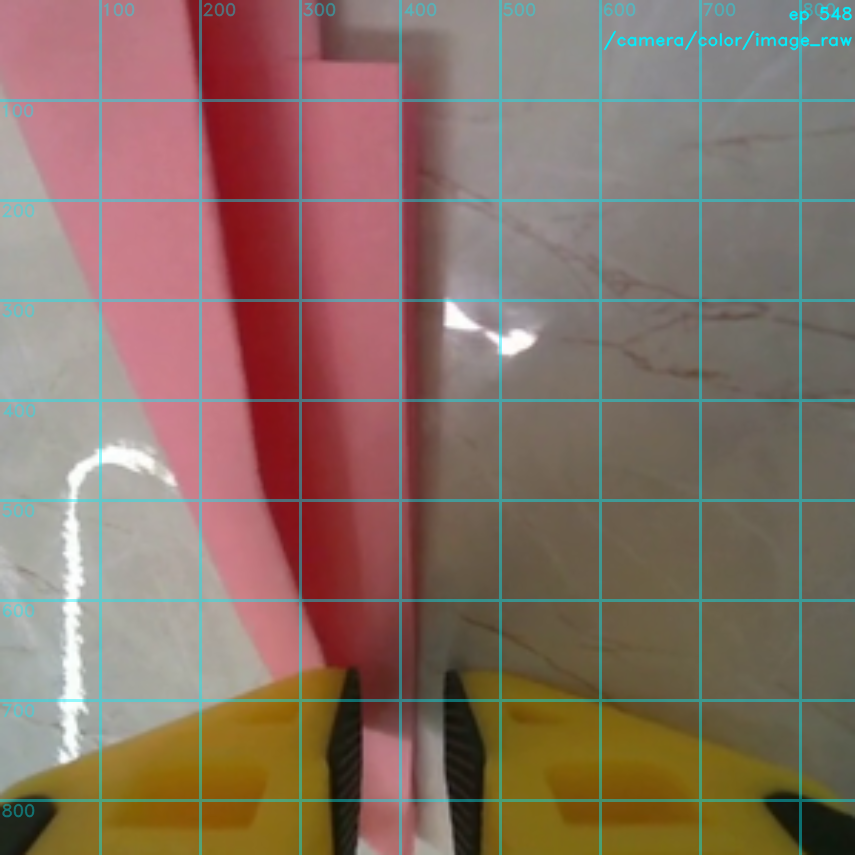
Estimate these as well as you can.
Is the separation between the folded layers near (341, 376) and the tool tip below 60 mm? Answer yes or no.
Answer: yes
